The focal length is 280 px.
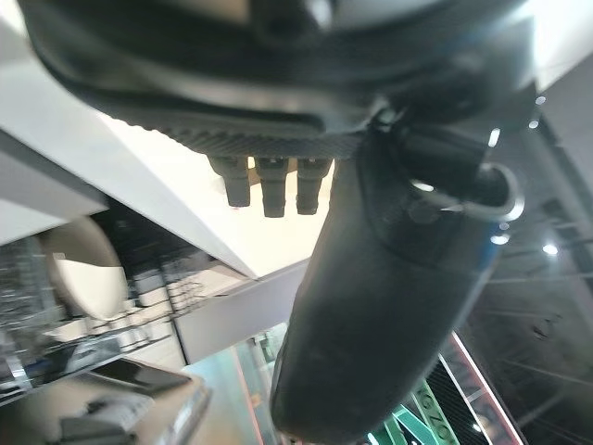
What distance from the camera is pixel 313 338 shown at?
0.074 meters

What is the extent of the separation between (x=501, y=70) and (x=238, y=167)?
0.075m

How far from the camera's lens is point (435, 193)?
5.3 centimetres

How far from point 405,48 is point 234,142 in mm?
38

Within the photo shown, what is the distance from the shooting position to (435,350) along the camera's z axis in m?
0.068

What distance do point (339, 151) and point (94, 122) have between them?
20.3 centimetres

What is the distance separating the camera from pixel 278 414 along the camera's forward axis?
95 mm

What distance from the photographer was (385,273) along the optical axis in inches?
2.39

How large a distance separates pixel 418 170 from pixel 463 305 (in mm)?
32

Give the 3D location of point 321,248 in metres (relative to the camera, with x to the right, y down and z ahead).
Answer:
(0.003, 0.003, 0.069)

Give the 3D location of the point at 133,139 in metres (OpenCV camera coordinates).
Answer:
(-0.144, -0.079, 0.232)

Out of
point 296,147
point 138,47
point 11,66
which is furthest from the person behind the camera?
point 11,66

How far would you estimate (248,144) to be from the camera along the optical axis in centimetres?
6.5

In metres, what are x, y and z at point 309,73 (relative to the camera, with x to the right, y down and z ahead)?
(0.000, -0.026, 0.046)

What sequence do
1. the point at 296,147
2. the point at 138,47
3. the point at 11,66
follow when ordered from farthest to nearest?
the point at 11,66, the point at 296,147, the point at 138,47

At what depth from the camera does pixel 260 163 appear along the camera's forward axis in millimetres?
100

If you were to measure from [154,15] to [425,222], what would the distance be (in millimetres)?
55

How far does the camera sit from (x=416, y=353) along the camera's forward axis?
0.069 metres

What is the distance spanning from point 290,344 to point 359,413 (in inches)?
1.19

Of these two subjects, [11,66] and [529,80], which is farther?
[11,66]

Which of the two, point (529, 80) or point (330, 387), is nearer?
point (529, 80)

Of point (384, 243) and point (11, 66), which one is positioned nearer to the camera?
point (384, 243)

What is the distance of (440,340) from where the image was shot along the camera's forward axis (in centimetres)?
6.6
